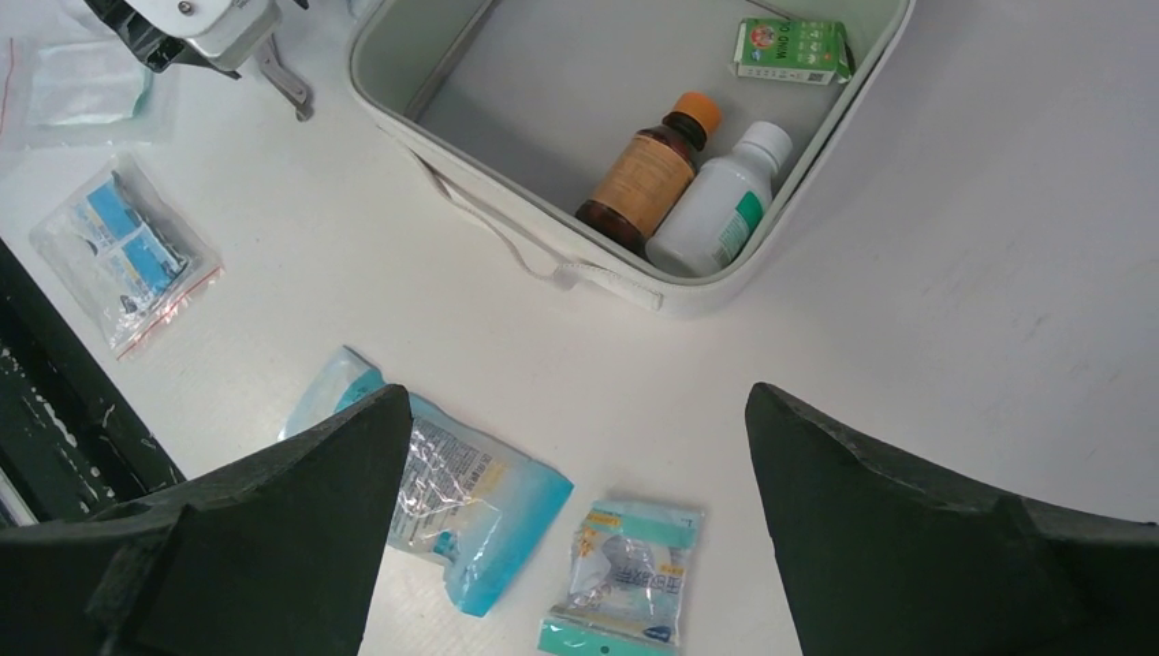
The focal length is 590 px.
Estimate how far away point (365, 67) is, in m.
0.33
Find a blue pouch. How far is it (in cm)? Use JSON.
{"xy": [484, 495], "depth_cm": 33.9}
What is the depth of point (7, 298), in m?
0.41
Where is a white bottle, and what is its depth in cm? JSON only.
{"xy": [693, 246], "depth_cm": 31.8}
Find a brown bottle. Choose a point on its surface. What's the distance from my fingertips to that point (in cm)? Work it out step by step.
Where the fingertips would meet: pixel (577, 396), depth ≈ 14.9 cm
Brown bottle: pixel (649, 176), depth ≈ 32.9 cm
Forward = object depth - fingertip depth = 32.9 - 14.9 = 18.0 cm
Right of the fingertips ≈ 3.8 cm
Down from the fingertips ≈ -10.2 cm
Straight-line distance = sqrt(forward^2 + right^2 + down^2) = sqrt(18.0^2 + 3.8^2 + (-10.2)^2) = 21.0 cm
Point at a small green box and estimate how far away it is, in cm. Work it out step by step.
Position in the image: (794, 51)
Opposite edges: (736, 48), (846, 54)
Apparent span = sqrt((846 - 736)^2 + (54 - 48)^2) = 110 px
Actual span ≈ 6.5 cm
Depth = focal length * actual span / apparent span = 590 * 6.5 / 110 = 34.9 cm
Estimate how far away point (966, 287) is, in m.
0.35
